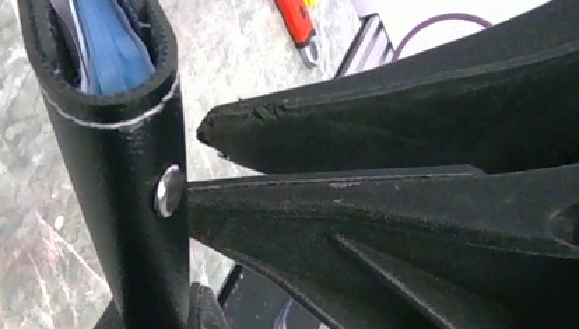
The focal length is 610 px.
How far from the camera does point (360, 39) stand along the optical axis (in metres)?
0.764

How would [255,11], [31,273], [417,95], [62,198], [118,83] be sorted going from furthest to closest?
[255,11], [62,198], [31,273], [417,95], [118,83]

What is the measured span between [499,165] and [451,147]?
0.041 ft

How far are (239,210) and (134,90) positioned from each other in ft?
0.201

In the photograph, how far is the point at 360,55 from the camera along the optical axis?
0.747 m

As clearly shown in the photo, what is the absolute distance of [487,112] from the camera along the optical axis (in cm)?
13.3

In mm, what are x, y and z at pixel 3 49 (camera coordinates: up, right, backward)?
(65, -160, -326)

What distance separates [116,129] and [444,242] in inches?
2.86

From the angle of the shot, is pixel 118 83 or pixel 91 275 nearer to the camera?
pixel 118 83

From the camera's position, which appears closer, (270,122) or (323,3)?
(270,122)

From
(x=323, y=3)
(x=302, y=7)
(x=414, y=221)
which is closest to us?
(x=414, y=221)

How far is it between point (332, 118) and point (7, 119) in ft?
0.803

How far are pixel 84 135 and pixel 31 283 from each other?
28.4cm

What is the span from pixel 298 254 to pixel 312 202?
1.6 centimetres

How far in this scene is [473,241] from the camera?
0.347 feet

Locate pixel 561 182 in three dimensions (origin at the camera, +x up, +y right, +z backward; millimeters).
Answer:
(-3, 43, -104)

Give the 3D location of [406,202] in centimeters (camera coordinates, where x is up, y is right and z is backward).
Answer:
(-0.7, 2.0, -11.2)

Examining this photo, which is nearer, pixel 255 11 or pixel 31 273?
pixel 31 273

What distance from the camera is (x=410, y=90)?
0.430 ft

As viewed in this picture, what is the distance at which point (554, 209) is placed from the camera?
0.101m

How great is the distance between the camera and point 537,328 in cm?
12.5

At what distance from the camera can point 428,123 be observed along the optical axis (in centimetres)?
13.7

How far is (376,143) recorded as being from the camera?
0.144m
